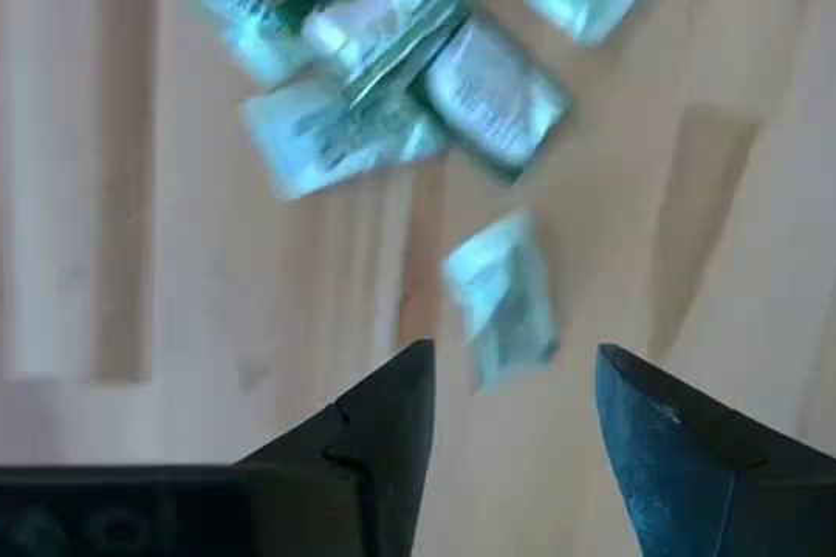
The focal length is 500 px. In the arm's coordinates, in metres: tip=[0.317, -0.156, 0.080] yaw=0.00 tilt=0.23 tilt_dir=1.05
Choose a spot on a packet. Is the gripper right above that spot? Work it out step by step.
Packet: at (496, 265)
Going straight down, the gripper lands at: (481, 303)
Offset right in the image ≈ 0.005 m
Offset up in the image ≈ 0.014 m
Image right, in the arm's axes = (cos(yaw), sin(yaw)) = (cos(0.00), sin(0.00)) = (1.000, 0.000)
Image up, in the arm's axes = (-sin(yaw), cos(yaw)) = (0.000, 1.000)
Move = offset right * image right + offset up * image up = 0.005 * (1.000, 0.000) + 0.014 * (0.000, 1.000) = (0.005, 0.014) m
Goal = tip + move = (0.317, -0.156) + (0.005, 0.014) = (0.322, -0.142) m
Distance to move = sqrt(0.005^2 + 0.014^2) = 0.015 m
Lined up (within 0.02 m)? 0.015 < 0.02, so yes
